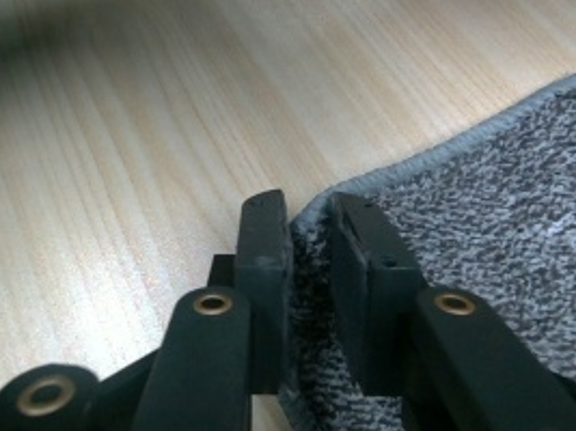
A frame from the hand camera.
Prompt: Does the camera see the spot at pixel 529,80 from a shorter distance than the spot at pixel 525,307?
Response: Nope.

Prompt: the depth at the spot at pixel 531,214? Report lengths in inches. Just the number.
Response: 4.8

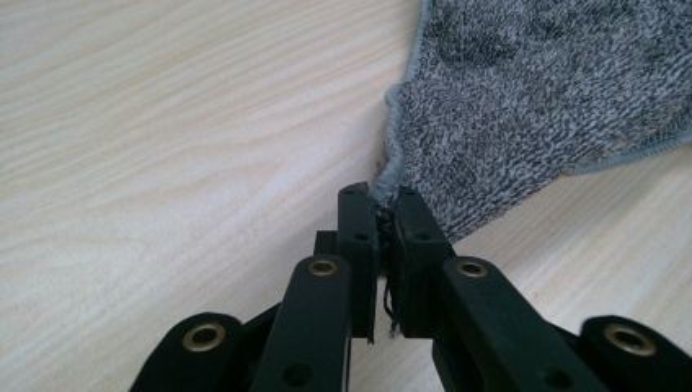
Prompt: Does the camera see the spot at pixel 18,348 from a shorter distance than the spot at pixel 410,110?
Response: Yep.

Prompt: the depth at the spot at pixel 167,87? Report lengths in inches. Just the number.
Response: 6.7

